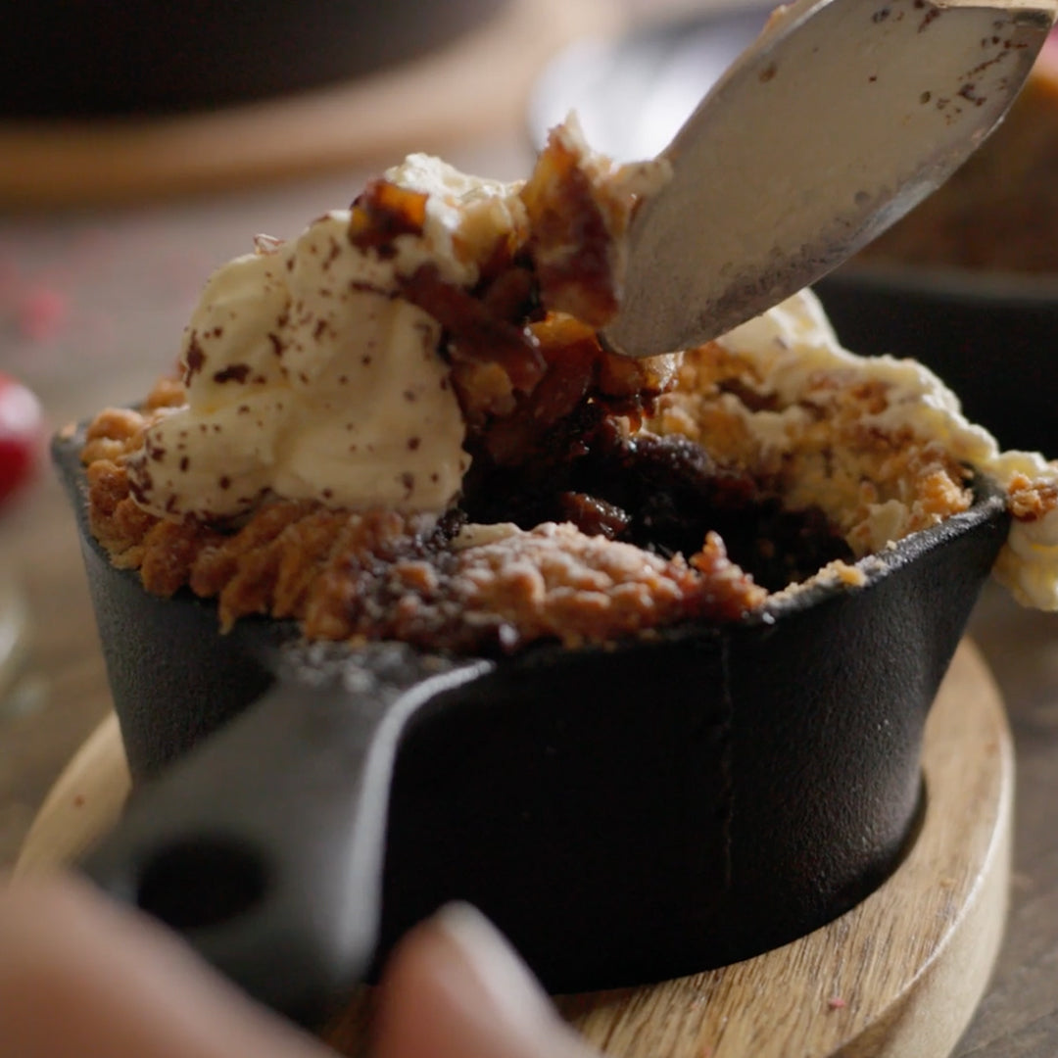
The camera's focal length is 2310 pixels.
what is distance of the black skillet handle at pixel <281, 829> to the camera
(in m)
I'd say 0.229m.
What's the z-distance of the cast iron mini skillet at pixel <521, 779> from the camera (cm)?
Maybe 26.4cm.
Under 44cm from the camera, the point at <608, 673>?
Yes.
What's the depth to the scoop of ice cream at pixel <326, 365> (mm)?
Close to 264mm.
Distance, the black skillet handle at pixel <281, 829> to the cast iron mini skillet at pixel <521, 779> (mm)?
Best guess: 42mm.
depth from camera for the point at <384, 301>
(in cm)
It's roughly 26.2cm from the lens.
